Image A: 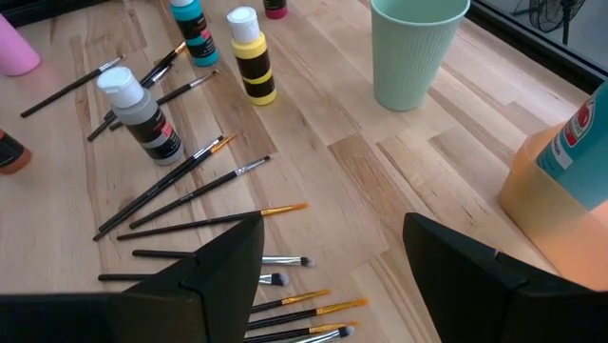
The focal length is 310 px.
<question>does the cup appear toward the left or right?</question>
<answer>right</answer>
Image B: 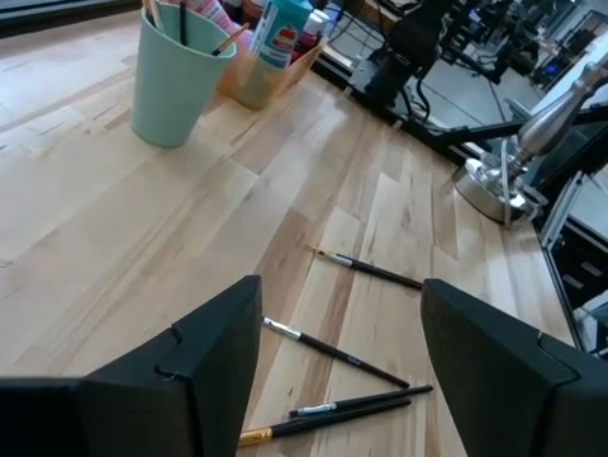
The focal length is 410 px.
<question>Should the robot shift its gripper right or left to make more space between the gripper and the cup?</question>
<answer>right</answer>
